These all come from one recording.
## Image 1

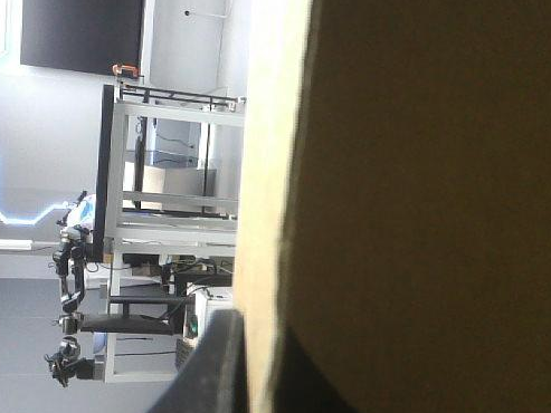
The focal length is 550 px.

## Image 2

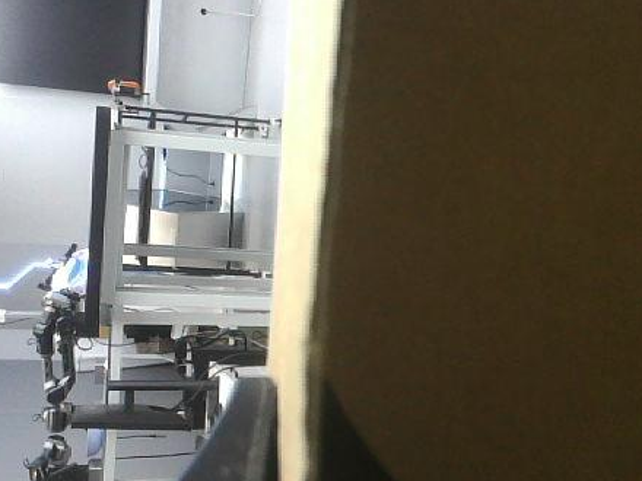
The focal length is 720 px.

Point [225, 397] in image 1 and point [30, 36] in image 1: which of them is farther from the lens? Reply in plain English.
Of point [225, 397] in image 1 and point [30, 36] in image 1, the one sitting further away is point [30, 36] in image 1.
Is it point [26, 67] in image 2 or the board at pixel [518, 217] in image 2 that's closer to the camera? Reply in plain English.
Looking at point [26, 67] in image 2 and the board at pixel [518, 217] in image 2, what sits nearer the lens is the board at pixel [518, 217] in image 2.
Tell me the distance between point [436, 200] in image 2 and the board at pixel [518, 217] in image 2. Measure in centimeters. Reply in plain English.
In the real scene, point [436, 200] in image 2 and the board at pixel [518, 217] in image 2 are separated by 1cm, point to point.
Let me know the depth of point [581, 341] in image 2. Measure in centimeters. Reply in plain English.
The image puts point [581, 341] in image 2 at a depth of 9cm.
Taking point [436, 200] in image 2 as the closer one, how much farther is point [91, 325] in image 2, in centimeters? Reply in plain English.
How much farther point [91, 325] in image 2 is than point [436, 200] in image 2 from the camera: 237cm.
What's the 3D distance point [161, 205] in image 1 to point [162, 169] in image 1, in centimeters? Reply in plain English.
As the crow flies, point [161, 205] in image 1 to point [162, 169] in image 1 is 106cm.
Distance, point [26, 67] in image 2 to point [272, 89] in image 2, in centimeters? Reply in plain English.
The 3D distance between point [26, 67] in image 2 and point [272, 89] in image 2 comes to 158cm.
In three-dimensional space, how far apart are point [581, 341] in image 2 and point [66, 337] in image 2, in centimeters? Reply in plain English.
Between point [581, 341] in image 2 and point [66, 337] in image 2, the distance is 264cm.
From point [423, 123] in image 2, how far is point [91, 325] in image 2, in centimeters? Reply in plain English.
The distance from point [423, 123] in image 2 to point [91, 325] in image 2 is 253cm.
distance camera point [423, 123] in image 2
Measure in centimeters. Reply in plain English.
The distance from the camera to point [423, 123] in image 2 is 9cm.
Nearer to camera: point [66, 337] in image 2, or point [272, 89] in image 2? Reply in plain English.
Comparing point [66, 337] in image 2 and point [272, 89] in image 2, the smaller distance from the camera belongs to point [66, 337] in image 2.
